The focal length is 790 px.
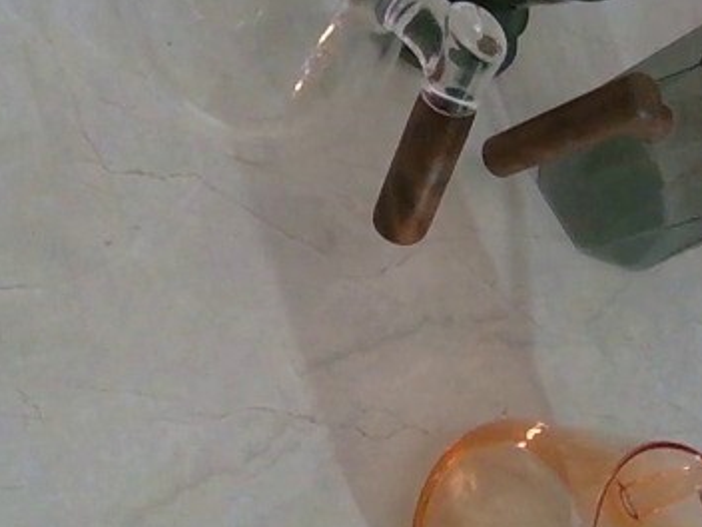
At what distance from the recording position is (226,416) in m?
0.279

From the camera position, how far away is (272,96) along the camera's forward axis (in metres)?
0.327

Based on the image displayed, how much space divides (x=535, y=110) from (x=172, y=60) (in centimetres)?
18.8

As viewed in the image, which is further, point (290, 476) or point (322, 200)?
point (322, 200)

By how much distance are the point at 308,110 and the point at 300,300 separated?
8.4 cm

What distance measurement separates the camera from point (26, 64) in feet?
0.916

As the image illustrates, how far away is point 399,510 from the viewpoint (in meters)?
0.302

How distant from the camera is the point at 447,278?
1.128 ft

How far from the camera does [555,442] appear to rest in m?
0.345

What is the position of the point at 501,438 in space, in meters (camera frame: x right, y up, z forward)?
(0.062, -0.073, 0.331)

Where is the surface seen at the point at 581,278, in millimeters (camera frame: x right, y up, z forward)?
(110, -7, 381)

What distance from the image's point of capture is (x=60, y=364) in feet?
0.842

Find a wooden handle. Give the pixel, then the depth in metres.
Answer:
[427, 158], 0.267 metres

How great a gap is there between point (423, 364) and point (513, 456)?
0.179ft

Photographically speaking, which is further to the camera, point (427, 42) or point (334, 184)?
point (334, 184)

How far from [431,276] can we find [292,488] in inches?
4.31

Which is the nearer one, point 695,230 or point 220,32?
point 220,32

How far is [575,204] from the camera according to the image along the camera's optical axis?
37.6 cm
